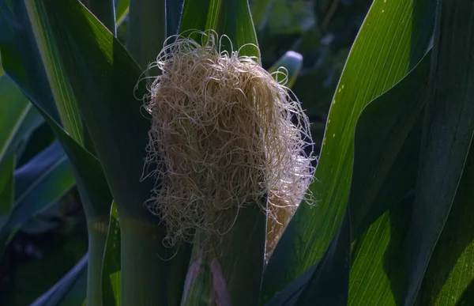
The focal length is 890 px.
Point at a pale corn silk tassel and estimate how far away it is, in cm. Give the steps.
Position in the image: (223, 140)
Opposite edges: (193, 32), (267, 254)
Size in the image = √((267 − 193)² + (254 − 32)²) = 234 px
Physical size ≈ 12.5 cm
Distance = focal length × physical size / size in the image = 890 × 12.5 / 234 = 47.5 cm
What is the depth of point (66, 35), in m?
0.481
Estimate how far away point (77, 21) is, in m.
0.476
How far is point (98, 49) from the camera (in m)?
0.478
